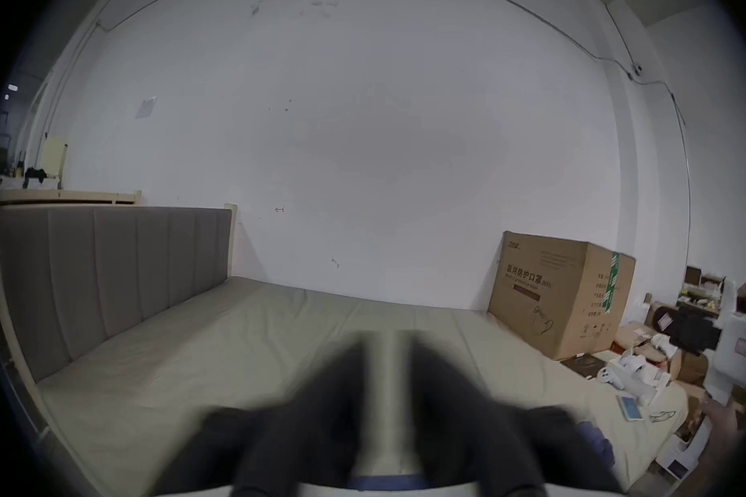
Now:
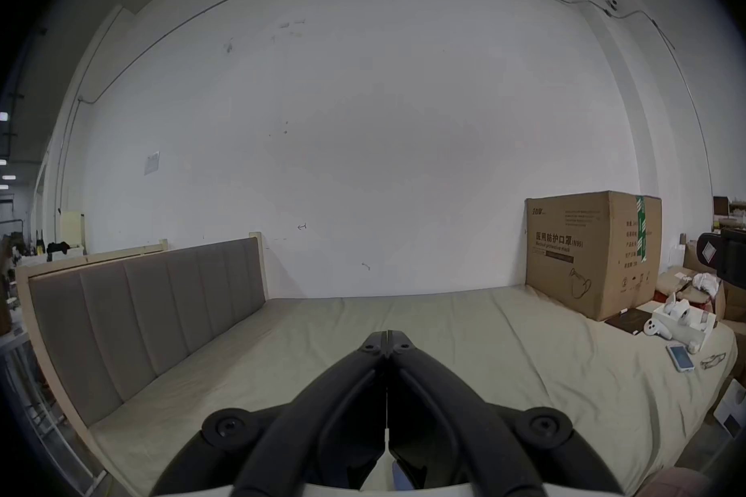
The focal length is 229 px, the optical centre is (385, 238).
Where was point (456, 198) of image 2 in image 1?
[439, 215]
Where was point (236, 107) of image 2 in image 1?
[244, 72]
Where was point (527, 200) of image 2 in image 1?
[506, 233]
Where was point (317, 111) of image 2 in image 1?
[323, 97]
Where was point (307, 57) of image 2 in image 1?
[328, 41]
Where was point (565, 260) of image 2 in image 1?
[532, 297]
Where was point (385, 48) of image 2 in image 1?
[406, 52]
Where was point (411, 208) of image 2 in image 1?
[392, 215]
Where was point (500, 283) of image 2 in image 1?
[463, 305]
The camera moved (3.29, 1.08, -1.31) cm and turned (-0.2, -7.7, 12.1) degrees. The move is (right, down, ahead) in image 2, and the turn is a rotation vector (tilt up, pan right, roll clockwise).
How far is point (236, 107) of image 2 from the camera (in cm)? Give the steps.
Match in image 1: (244, 72)
Lens distortion: too large to triangulate
Depth by eye ≈ 109.9 cm
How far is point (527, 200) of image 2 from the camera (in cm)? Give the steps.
Match in image 1: (506, 233)
Lens distortion: too large to triangulate
Depth by eye ≈ 116.1 cm
